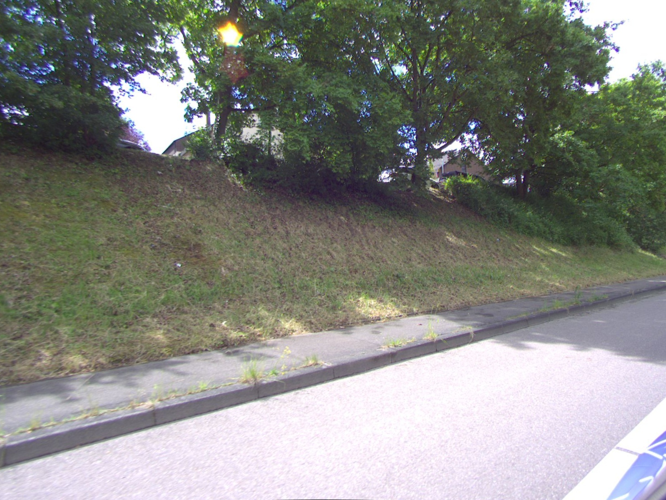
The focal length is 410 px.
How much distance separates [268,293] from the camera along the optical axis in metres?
7.58

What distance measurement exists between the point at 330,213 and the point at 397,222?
296 cm

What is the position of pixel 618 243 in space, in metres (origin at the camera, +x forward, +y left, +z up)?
(24.58, -16.76, 0.40)

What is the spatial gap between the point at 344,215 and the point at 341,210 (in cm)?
40

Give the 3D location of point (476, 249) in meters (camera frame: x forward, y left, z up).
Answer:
(14.77, -5.08, 0.01)

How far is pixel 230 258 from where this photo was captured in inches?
324

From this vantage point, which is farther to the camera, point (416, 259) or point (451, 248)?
point (451, 248)

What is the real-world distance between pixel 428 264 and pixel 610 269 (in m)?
11.0

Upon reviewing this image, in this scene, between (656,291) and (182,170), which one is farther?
(656,291)

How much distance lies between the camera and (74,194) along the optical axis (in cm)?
869

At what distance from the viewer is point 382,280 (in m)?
9.73

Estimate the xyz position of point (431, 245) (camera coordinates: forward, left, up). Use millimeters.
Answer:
(13552, -3206, 141)

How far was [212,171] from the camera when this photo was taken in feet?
40.7

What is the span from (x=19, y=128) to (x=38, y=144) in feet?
1.63

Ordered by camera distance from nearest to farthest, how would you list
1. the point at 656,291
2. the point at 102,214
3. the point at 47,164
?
the point at 102,214 < the point at 47,164 < the point at 656,291

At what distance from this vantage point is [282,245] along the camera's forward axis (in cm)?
979

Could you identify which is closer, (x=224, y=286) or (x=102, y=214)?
(x=224, y=286)

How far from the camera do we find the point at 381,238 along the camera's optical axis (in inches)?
493

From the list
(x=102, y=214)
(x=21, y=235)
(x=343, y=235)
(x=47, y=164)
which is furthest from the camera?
(x=343, y=235)

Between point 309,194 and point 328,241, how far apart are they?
3254 millimetres

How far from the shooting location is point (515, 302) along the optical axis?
9895 mm

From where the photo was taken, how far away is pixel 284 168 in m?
13.3

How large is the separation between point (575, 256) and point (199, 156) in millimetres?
16735
